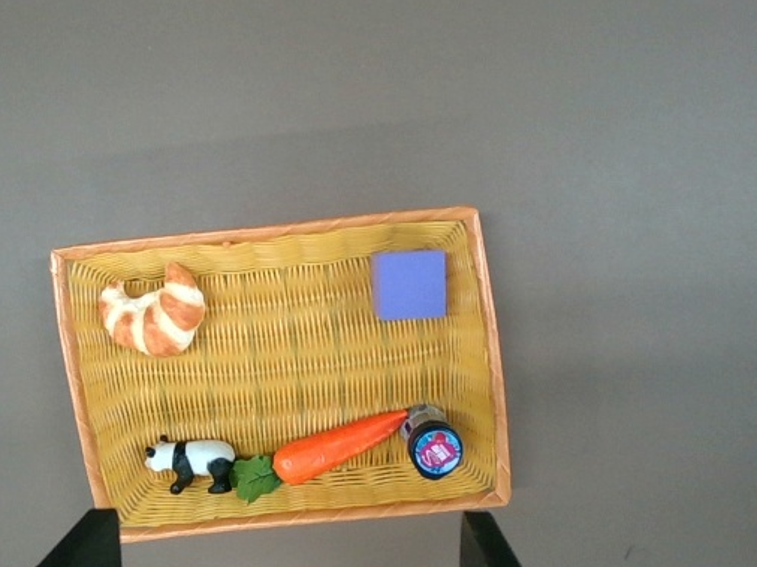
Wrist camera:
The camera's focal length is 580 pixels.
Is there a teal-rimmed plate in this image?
No.
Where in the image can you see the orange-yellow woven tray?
293,350
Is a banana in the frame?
No.
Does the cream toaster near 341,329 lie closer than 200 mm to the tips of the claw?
Not in view.
